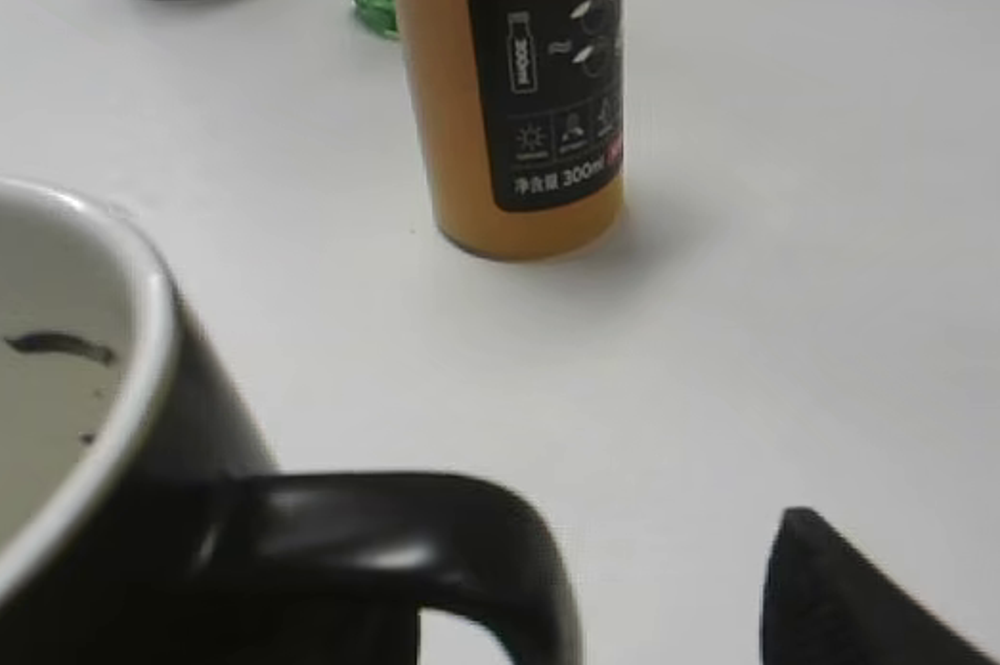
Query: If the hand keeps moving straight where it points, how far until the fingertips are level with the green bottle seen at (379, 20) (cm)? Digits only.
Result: 25.8
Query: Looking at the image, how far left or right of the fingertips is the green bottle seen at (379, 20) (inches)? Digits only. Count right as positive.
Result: -2.7
